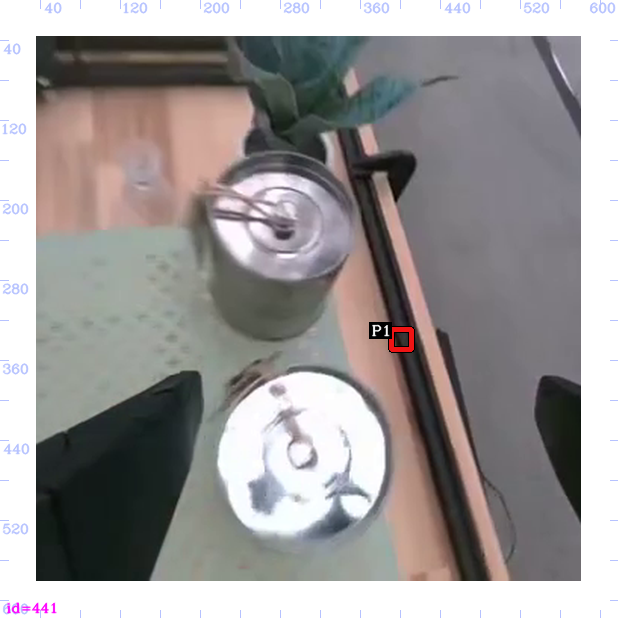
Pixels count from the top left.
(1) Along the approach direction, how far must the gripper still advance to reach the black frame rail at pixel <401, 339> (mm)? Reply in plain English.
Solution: Roughly 353 mm ahead of the tips.
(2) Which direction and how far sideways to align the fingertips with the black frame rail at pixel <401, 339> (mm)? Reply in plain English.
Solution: Around 63 mm right.
